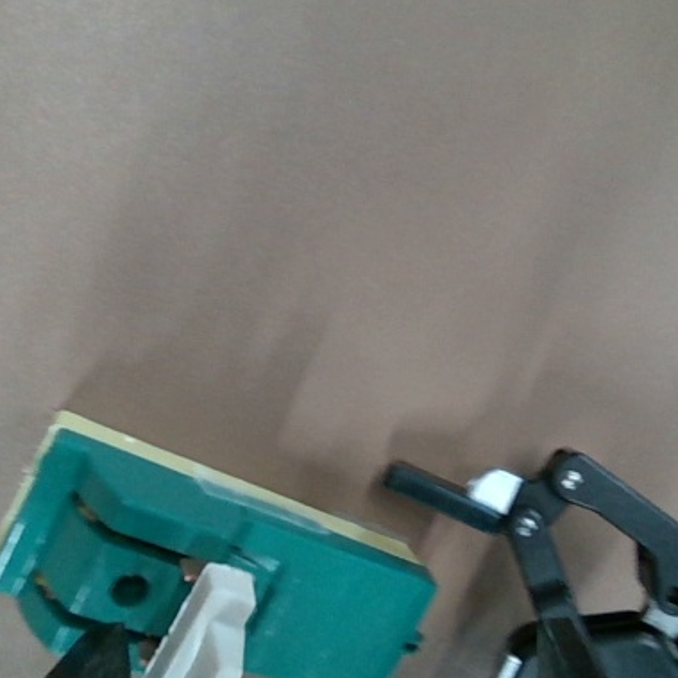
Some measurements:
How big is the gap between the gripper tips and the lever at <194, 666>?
My estimate: 1.4 in.
